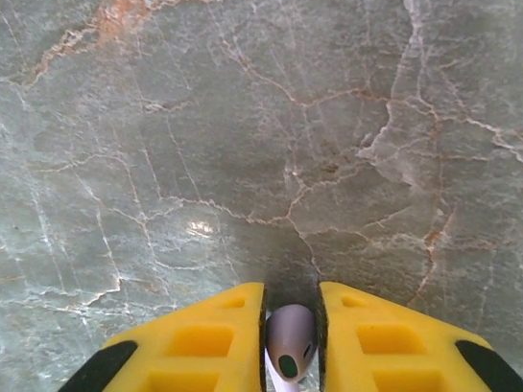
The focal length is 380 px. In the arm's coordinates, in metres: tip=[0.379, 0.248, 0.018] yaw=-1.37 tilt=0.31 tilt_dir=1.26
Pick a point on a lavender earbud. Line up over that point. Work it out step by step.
Lavender earbud: pixel (291, 342)
Spot straight below the gripper: (296, 299)
Offset right in the picture ≈ 0.002 m
Offset up in the picture ≈ -0.002 m
Picture right, in the arm's axes = (cos(yaw), sin(yaw)) = (cos(-1.37), sin(-1.37)) = (0.199, -0.980)
Picture up, in the arm's axes = (-sin(yaw), cos(yaw)) = (0.980, 0.199)
Move = offset right × picture right + offset up × picture up = 0.002 × (0.199, -0.980) + (-0.002) × (0.980, 0.199) = (-0.002, -0.002) m
Goal = tip + move = (0.379, 0.248) + (-0.002, -0.002) = (0.377, 0.246) m
Distance to move = √((-0.002)² + (-0.002)²) = 0.003 m
Lined up before moving (within 0.02 m)? 0.003 < 0.02, so yes
